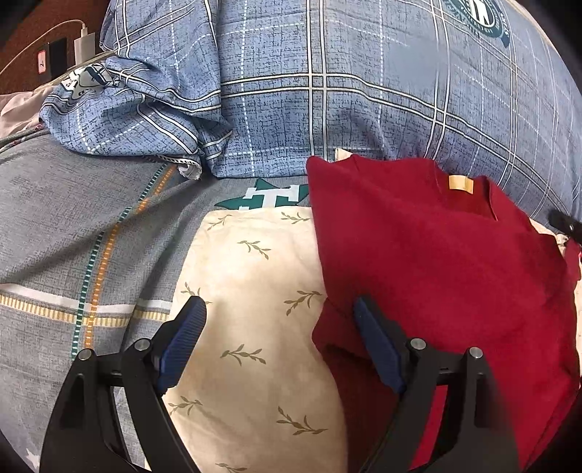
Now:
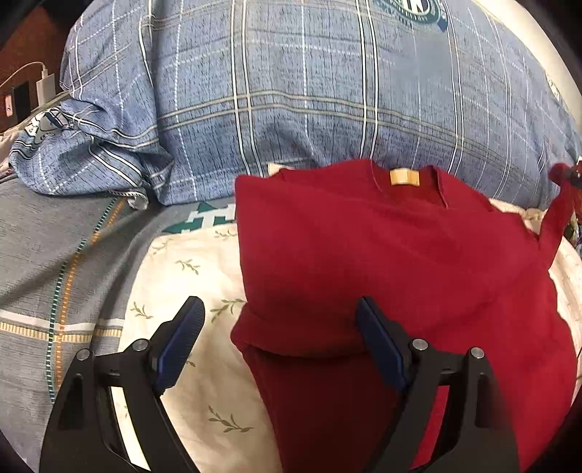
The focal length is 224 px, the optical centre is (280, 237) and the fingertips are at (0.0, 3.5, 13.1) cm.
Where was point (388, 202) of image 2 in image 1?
[446, 206]
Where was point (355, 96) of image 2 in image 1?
[427, 95]
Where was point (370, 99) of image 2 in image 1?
[441, 102]
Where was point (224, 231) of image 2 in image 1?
[293, 213]
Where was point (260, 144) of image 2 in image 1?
[331, 126]
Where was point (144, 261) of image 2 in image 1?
[197, 236]
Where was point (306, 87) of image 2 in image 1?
[382, 77]
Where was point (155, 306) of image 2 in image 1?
[214, 290]
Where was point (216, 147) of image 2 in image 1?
[283, 122]
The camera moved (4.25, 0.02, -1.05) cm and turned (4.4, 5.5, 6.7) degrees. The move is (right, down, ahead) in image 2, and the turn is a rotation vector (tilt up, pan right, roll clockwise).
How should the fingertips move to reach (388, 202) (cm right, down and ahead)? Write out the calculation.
Same point in image 1: (446, 206)
Lens distortion: too large to triangulate
Depth by eye ≈ 22.4 cm
Right of the camera ≈ 11.9 cm
Down from the camera ≈ -3.9 cm
From the fingertips = (right, down, depth) - fingertips = (11.9, -3.9, 22.4) - (0.0, 3.5, 13.1) = (11.9, -7.4, 9.3) cm
Between the fingers? no
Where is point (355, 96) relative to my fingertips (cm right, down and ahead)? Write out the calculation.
Same point in image 1: (427, 95)
Lens distortion: too large to triangulate
Depth by eye ≈ 20.9 cm
Right of the camera ≈ 8.6 cm
Down from the camera ≈ -16.2 cm
From the fingertips = (right, down, depth) - fingertips = (8.6, -16.2, 20.9) - (0.0, 3.5, 13.1) = (8.6, -19.7, 7.8) cm
Between the fingers? no
